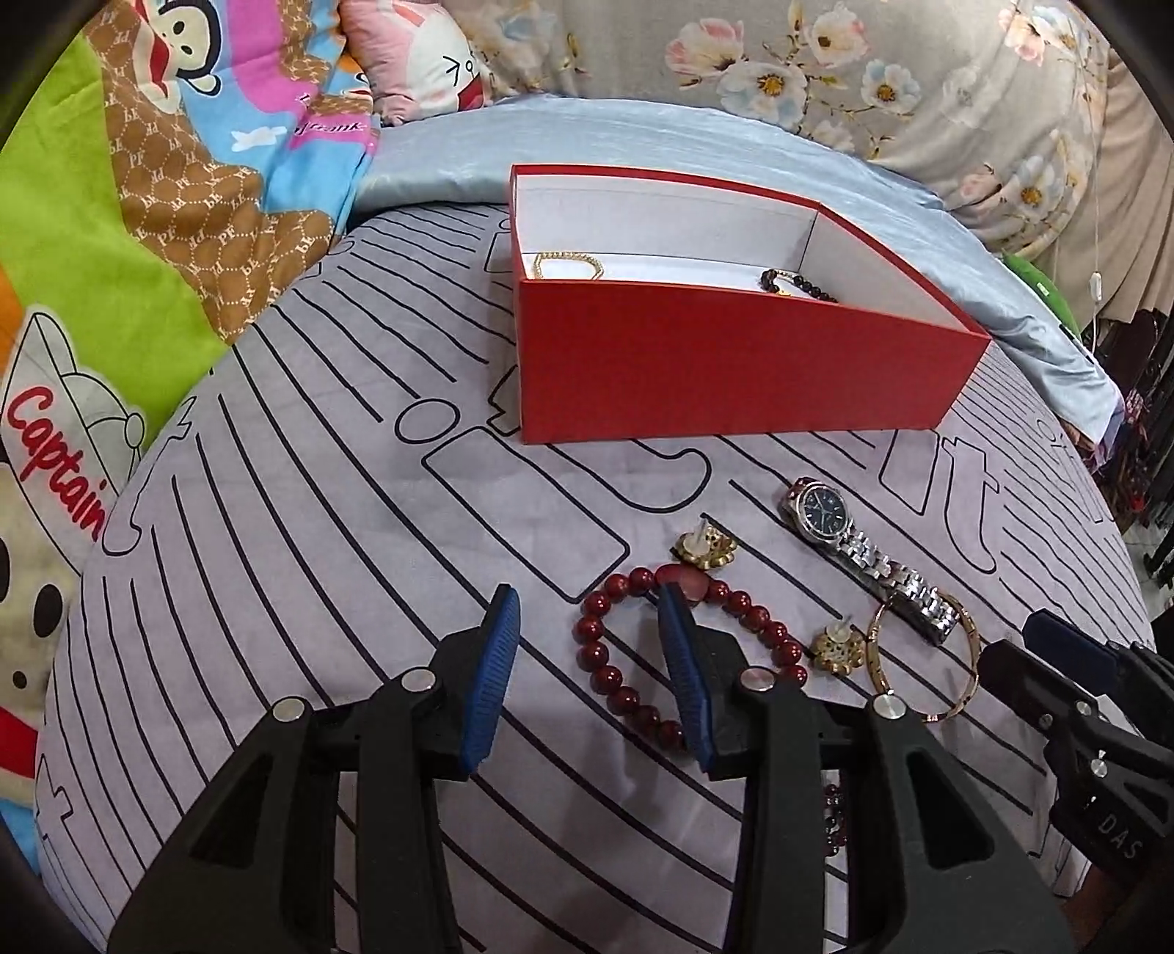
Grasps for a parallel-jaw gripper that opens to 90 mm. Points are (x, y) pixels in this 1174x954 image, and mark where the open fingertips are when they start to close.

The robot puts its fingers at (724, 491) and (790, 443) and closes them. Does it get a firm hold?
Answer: No

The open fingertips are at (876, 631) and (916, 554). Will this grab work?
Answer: Yes

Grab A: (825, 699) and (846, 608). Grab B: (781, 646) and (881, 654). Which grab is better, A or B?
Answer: A

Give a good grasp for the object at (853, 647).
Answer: [[807, 600], [861, 702]]

